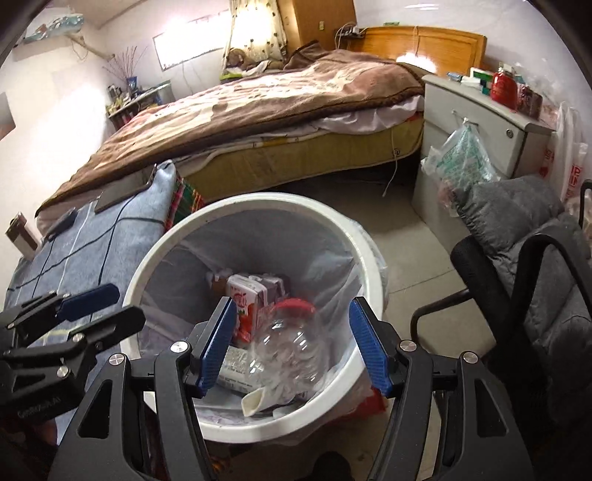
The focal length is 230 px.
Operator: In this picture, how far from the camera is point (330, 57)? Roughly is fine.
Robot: 124 centimetres.
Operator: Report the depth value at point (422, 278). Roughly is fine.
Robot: 67 centimetres.
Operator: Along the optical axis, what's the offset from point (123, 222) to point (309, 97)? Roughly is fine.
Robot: 40 centimetres.
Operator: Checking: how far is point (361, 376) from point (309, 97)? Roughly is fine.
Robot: 81 centimetres.
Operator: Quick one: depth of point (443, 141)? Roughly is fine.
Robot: 54 centimetres.
